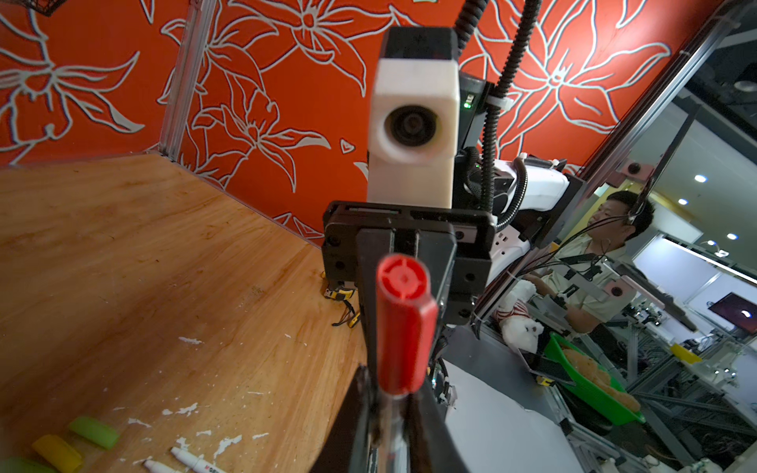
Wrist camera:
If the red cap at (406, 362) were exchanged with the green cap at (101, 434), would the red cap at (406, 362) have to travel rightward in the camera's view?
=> no
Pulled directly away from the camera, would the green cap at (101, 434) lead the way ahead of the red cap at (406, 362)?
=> yes
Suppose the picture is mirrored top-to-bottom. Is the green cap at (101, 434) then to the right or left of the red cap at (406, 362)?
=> left
